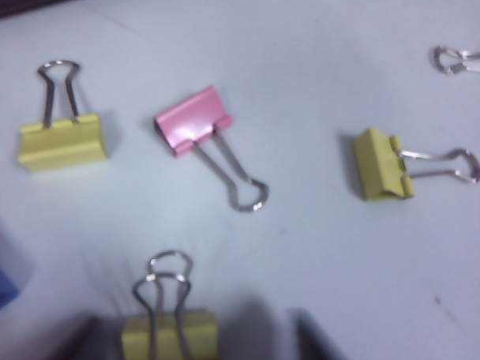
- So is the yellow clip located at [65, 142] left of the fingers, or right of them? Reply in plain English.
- Relative to the gripper, the yellow clip located at [65, 142] is on the left.
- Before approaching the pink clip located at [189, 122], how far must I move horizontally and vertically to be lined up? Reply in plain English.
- Pointing the fingers straight at the pink clip located at [189, 122] calls for a shift of 0.3 in left and 1.4 in up.
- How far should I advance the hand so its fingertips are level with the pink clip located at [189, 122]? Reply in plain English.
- Moving straight along its axis, the tool tip reaches the level of the pink clip located at [189, 122] after 2.1 in.
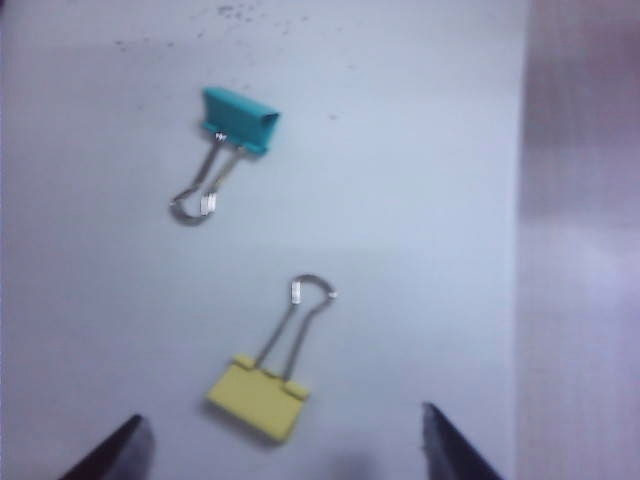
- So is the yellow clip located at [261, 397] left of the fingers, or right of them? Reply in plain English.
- Relative to the gripper, the yellow clip located at [261, 397] is on the left.
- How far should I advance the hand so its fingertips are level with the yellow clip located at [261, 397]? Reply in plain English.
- Moving straight along its axis, the tool tip reaches the level of the yellow clip located at [261, 397] after 1.1 in.
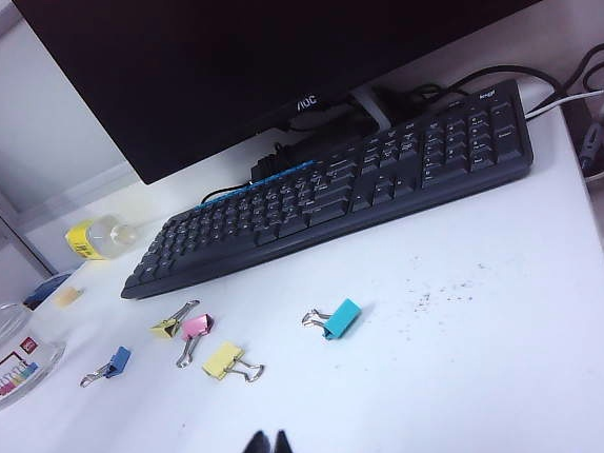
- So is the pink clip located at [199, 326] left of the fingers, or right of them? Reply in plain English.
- Relative to the gripper, the pink clip located at [199, 326] is on the left.
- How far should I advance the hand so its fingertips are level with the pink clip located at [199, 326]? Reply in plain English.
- Moving straight along its axis, the tool tip reaches the level of the pink clip located at [199, 326] after 9.6 in.
